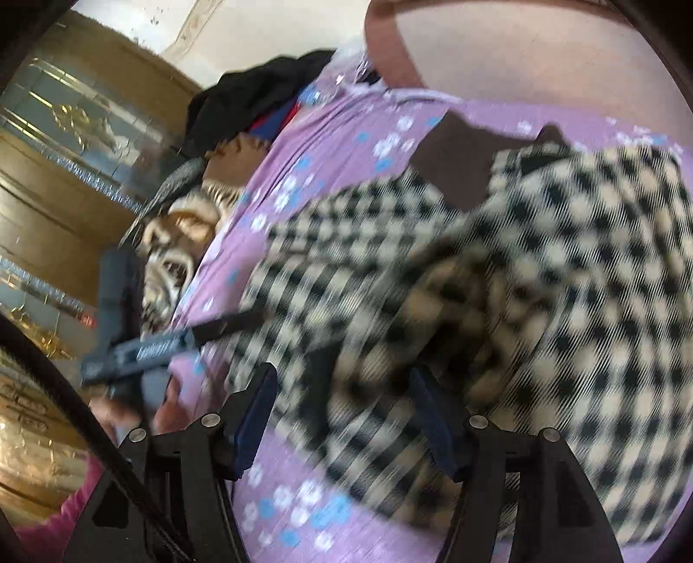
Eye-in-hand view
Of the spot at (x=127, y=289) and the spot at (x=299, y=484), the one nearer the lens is the spot at (x=127, y=289).
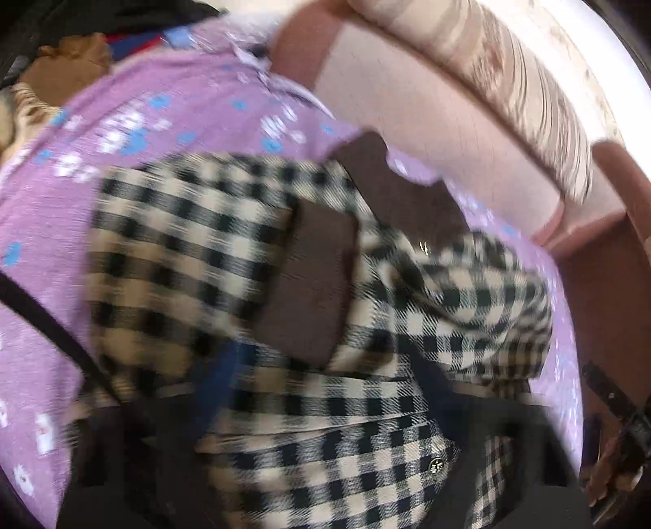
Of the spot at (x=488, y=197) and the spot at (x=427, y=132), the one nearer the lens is the spot at (x=427, y=132).
